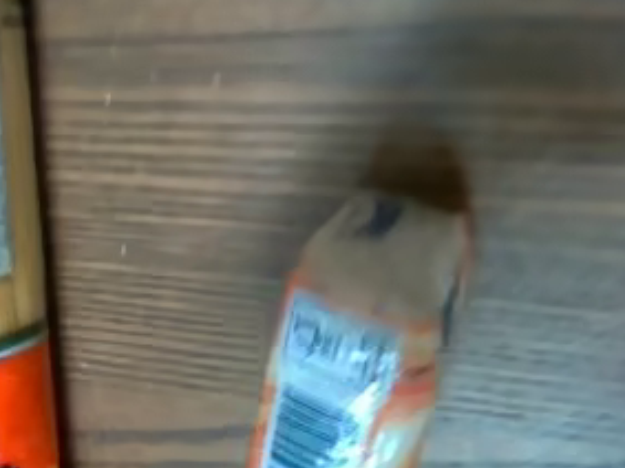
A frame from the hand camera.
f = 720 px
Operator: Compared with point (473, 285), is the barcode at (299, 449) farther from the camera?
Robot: no
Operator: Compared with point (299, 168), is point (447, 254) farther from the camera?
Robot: no
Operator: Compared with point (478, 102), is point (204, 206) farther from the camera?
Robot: yes
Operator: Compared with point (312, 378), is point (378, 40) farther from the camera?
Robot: yes
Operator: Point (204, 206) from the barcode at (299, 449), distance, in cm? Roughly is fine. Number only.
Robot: 7
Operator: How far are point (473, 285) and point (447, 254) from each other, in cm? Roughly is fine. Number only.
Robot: 3
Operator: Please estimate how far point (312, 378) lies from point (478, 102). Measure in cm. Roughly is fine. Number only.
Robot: 7
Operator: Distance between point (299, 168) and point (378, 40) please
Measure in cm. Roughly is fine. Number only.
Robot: 3
